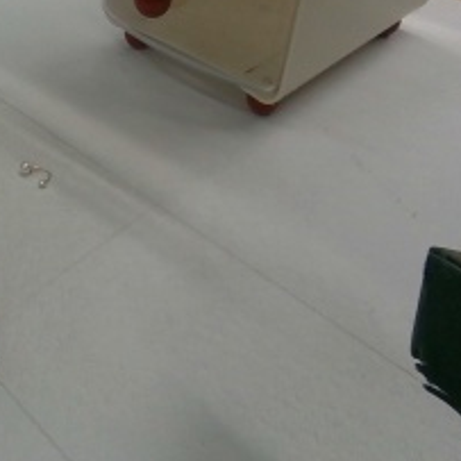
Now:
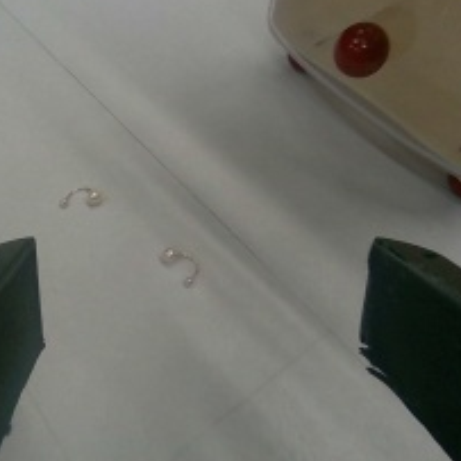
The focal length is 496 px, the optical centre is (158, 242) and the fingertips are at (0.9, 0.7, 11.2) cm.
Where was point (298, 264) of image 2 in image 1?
[132, 166]
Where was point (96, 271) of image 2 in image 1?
out of view
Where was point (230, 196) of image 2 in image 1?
[78, 128]
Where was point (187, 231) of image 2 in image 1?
[40, 153]
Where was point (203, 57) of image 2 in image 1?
[58, 45]
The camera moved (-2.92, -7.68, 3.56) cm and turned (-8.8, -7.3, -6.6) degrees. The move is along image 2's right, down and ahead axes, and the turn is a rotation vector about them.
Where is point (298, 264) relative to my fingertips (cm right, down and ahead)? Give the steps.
In image 1: (132, 166)
Lens distortion: small
Corrected for the turn = (132, 166) rotated by (8.8, 7.3, 6.6) degrees = (209, 86)
Disparity in y = 86 - 264 = -178 px
Pixels from centre = 86 - 242 = -156 px
Depth = (focal length · move down - pixels from centre · move ahead) / disparity = (496 · (-7.68) - (-156) · 3.56) / (-178) = (-3809.28 - (-555.36)) / (-178) = -3253.92 / (-178) = 18.3 cm
Right of the camera = (x - centre x) · depth / focal length = (298 - 158) · 18.3 / 496 = 5.2 cm
Down from the camera = (y - centre y) · depth / focal length = (264 - 242) · 18.3 / 496 = 0.8 cm
From the fingertips = (right, down, depth) - fingertips = (5.2, 0.8, 18.3) - (0.9, 0.7, 11.2) = (4.3, 0.1, 7.1) cm
Between the fingers? no
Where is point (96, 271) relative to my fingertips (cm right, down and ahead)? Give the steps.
In image 1: out of view, so can't triangulate
Estimated depth ≈ 18.2 cm
Right of the camera = (x - centre x) · depth / focal length = (96 - 158) · 18.2 / 496 = -2.3 cm
Down from the camera = (y - centre y) · depth / focal length = (271 - 242) · 18.2 / 496 = 1.1 cm
From the fingertips = (right, down, depth) - fingertips = (-2.3, 1.1, 18.2) - (0.9, 0.7, 11.2) = (-3.2, 0.4, 7.0) cm
Between the fingers? no
